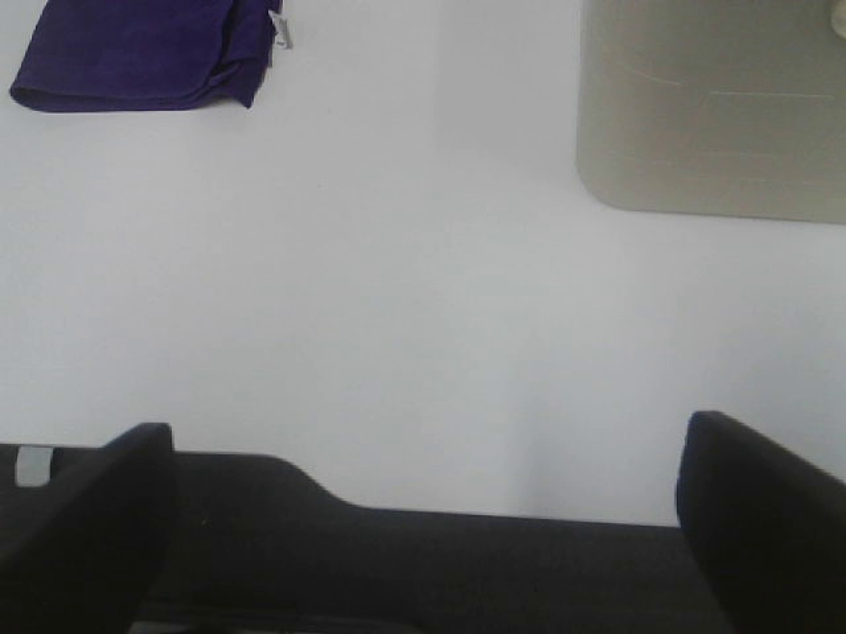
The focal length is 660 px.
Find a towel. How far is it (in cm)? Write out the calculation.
Location: (98, 56)
Endpoints: (25, 56), (269, 56)
Span in the image = 269 − 25 = 244 px
Physical span ≈ 16.3 cm
Distance from the camera = focal length × physical span / span in the image = 660 × 16.3 / 244 = 44.1 cm
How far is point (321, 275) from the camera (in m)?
0.395
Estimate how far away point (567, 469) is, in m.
0.352
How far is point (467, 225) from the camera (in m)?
0.398
